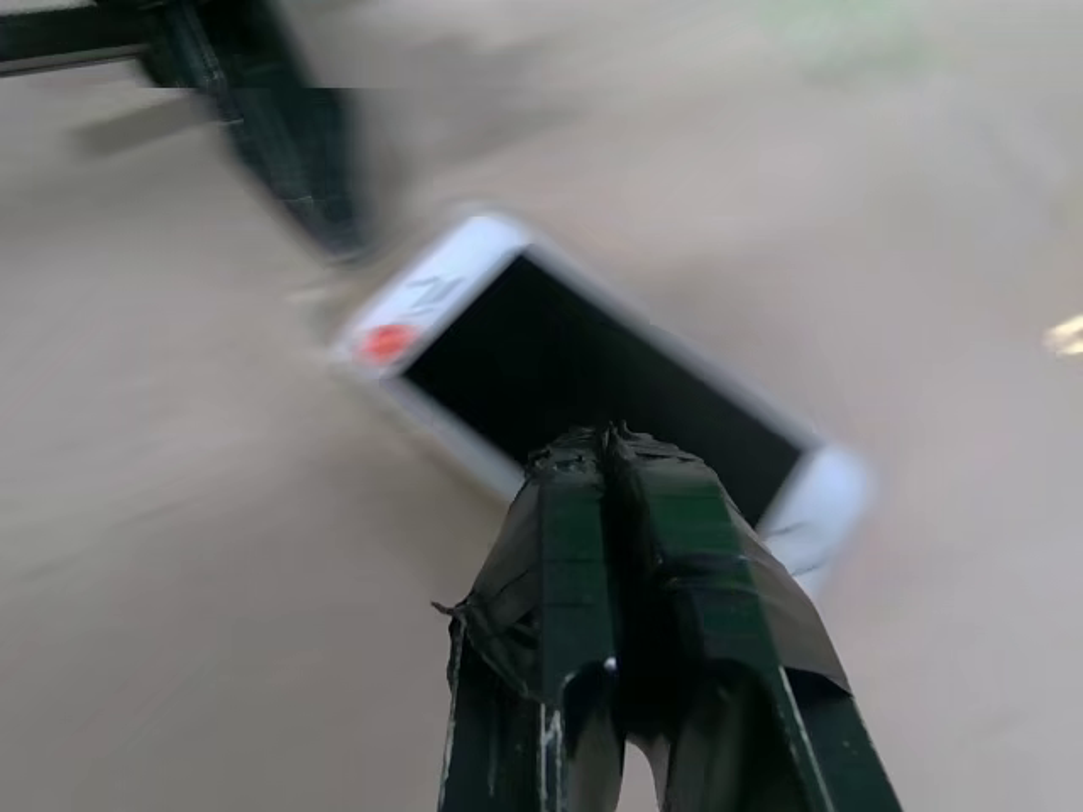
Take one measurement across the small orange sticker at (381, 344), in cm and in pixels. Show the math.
Physical span: about 1.2 cm
Opposite edges: (368, 359), (401, 325)
Span in the image = sqrt((401 - 368)^2 + (359 - 325)^2) = 47 px
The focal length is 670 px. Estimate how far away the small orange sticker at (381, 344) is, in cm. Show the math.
Distance = focal length * physical span / span in the image = 670 * 1.2 / 47 = 17.1 cm
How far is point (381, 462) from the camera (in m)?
0.15
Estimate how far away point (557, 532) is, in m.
0.07
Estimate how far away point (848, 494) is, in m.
0.16
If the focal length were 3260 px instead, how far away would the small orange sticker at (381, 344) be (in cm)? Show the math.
Distance = focal length * physical span / span in the image = 3260 * 1.2 / 47 = 83.2 cm
